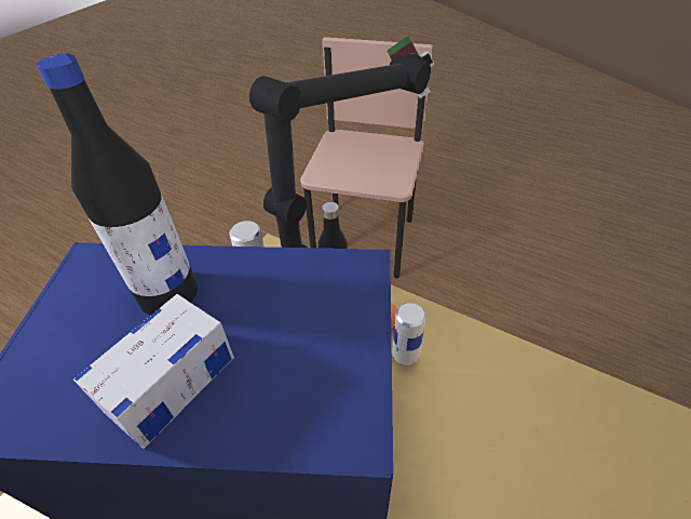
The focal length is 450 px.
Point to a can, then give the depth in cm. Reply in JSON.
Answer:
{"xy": [408, 333], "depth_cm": 79.4}

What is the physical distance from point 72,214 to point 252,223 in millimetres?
1861

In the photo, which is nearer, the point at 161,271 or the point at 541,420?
the point at 161,271

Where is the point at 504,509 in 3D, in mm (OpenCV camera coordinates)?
(245, 384, 698)

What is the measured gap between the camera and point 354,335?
0.540m

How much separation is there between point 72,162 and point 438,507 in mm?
679

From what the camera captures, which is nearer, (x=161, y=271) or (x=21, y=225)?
(x=161, y=271)

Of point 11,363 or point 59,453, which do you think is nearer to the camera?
point 59,453

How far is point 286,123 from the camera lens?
80.0 cm

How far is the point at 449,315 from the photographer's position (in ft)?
3.129

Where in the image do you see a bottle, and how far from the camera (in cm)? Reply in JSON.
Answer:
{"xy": [119, 194], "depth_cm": 43.6}

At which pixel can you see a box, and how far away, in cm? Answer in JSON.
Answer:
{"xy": [157, 369], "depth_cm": 43.6}

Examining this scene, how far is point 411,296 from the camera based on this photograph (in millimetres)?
990

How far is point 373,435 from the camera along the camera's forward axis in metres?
0.457

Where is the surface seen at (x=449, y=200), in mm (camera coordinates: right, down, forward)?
(546, -309, 2379)

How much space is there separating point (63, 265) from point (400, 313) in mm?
523

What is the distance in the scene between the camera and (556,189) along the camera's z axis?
2.418 meters

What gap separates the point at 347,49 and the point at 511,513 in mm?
1607

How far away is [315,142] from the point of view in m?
2.801

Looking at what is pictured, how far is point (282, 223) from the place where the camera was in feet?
3.103
